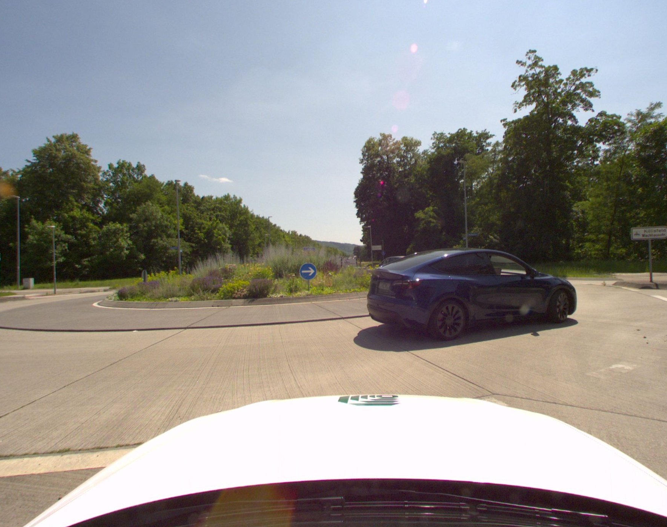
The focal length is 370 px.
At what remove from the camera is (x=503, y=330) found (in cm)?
691

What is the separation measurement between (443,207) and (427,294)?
54.4m

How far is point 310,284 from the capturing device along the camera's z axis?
14811 mm

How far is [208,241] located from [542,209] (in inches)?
1862

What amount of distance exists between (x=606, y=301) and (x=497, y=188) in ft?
89.1

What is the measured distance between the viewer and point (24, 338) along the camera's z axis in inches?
327

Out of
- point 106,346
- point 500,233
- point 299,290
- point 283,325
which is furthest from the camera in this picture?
point 500,233

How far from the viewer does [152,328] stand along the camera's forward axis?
27.3ft

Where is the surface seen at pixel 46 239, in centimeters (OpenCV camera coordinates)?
(-2988, -255, 4117)

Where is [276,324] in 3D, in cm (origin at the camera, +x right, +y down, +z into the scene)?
(-123, 133, 832)

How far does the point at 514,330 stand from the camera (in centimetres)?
685

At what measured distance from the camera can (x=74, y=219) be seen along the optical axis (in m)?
44.8

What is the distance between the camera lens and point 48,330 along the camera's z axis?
8887 millimetres

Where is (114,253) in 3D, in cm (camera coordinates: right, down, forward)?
(-2377, -114, 4249)

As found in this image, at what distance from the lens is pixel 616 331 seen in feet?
20.7

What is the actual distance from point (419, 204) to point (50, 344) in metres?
53.0

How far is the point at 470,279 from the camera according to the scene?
259 inches

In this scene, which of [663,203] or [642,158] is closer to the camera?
[663,203]

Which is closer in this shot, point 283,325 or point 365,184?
point 283,325

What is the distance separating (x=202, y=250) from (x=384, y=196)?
96.4ft

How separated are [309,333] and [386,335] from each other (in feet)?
4.90

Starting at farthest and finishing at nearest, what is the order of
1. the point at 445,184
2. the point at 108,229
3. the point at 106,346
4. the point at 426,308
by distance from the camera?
the point at 445,184 → the point at 108,229 → the point at 106,346 → the point at 426,308

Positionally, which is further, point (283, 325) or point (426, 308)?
point (283, 325)
